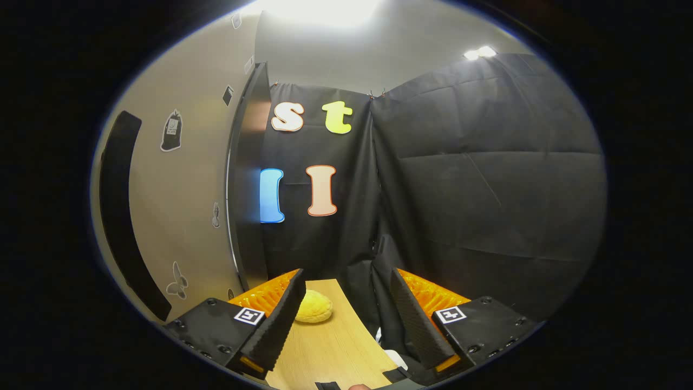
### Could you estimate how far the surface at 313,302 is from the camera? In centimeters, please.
roughly 46.0 centimeters

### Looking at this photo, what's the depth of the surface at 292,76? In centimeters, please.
roughly 86.0 centimeters

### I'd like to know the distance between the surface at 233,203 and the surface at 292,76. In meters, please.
roughly 1.136 meters

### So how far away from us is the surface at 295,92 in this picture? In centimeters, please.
roughly 83.9 centimeters

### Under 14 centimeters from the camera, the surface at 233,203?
no

